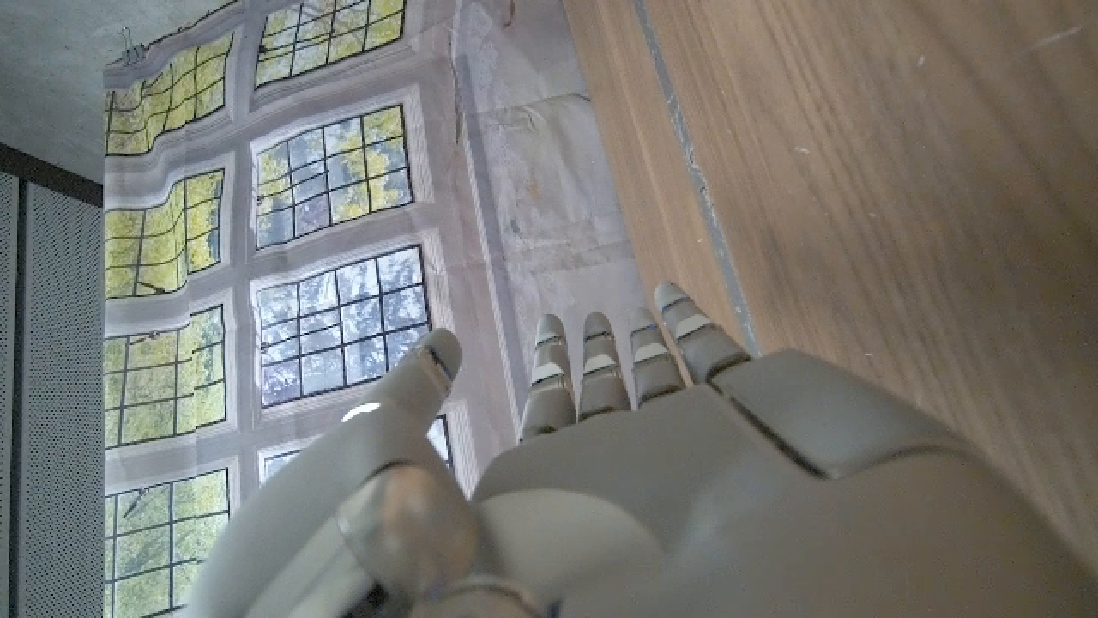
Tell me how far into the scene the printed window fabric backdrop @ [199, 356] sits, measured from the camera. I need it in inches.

It's 23.5 in away.

